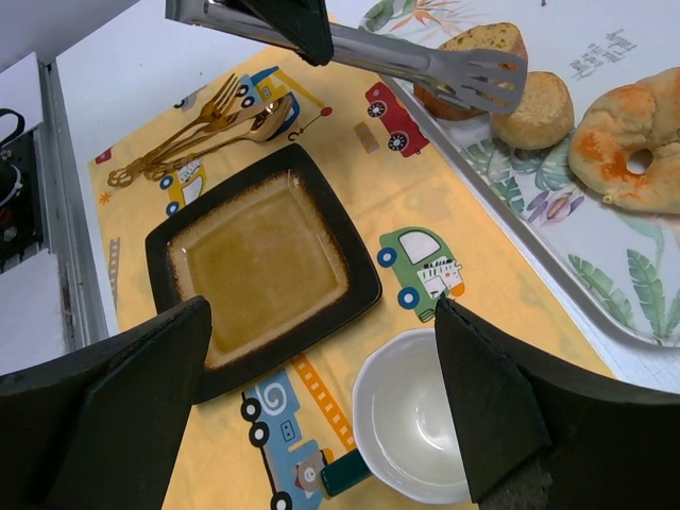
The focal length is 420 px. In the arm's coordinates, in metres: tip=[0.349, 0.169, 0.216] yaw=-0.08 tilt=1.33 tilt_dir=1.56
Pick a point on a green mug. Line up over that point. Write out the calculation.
Green mug: at (409, 447)
Going straight down, the gripper lands at: (372, 358)
Error right in the picture ≈ 0.016 m
Error up in the picture ≈ -0.044 m
Picture right, in the arm's axes = (cos(yaw), sin(yaw)) = (cos(-0.08), sin(-0.08)) = (0.997, -0.080)
Picture up, in the arm's axes = (-sin(yaw), cos(yaw)) = (0.080, 0.997)
Move = error right * picture right + error up * picture up = 0.016 * (0.997, -0.080) + (-0.044) * (0.080, 0.997) = (0.012, -0.045) m
Goal = tip + move = (0.349, 0.169) + (0.012, -0.045) = (0.361, 0.124) m
Distance to move = sqrt(0.012^2 + (-0.045)^2) = 0.047 m
Lined up before moving (within 0.02 m)? 0.047 >= 0.02, so no
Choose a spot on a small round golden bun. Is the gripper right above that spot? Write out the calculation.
Small round golden bun: at (531, 109)
Going straight down, the gripper lands at: (372, 358)
Error right in the picture ≈ 0.124 m
Error up in the picture ≈ 0.204 m
Picture right, in the arm's axes = (cos(yaw), sin(yaw)) = (cos(-0.08), sin(-0.08)) = (0.997, -0.080)
Picture up, in the arm's axes = (-sin(yaw), cos(yaw)) = (0.080, 0.997)
Move = error right * picture right + error up * picture up = 0.124 * (0.997, -0.080) + 0.204 * (0.080, 0.997) = (0.140, 0.193) m
Goal = tip + move = (0.349, 0.169) + (0.140, 0.193) = (0.489, 0.362) m
Distance to move = sqrt(0.140^2 + 0.193^2) = 0.238 m
Lined up (within 0.02 m)? 0.238 >= 0.02, so no
